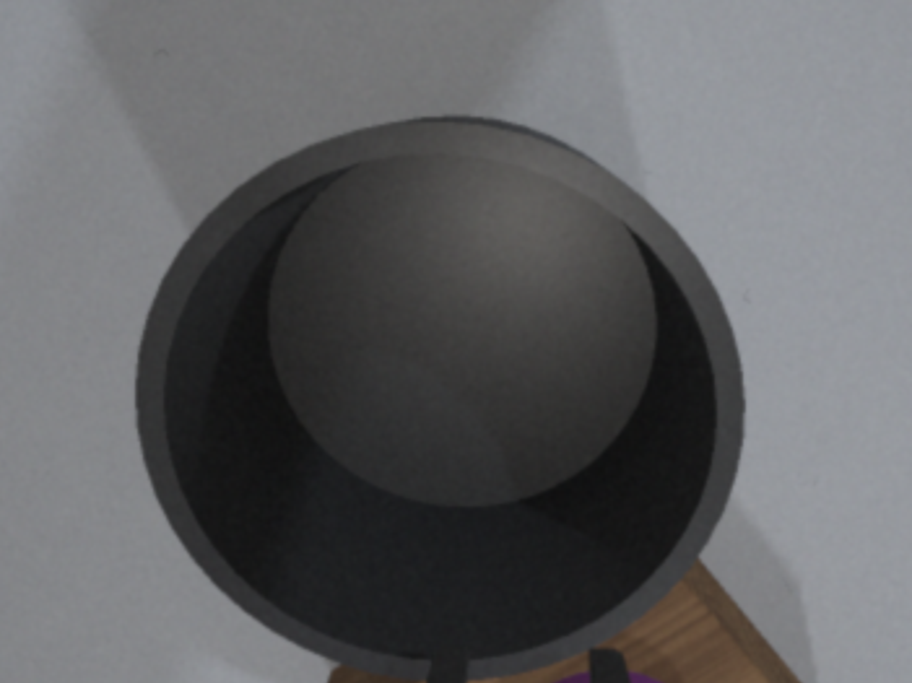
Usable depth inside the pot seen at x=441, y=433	0.051 metres
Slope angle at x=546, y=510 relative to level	88 degrees
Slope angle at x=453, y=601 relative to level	90 degrees
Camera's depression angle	71 degrees
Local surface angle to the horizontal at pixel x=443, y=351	0 degrees
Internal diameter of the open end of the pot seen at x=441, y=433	0.091 metres
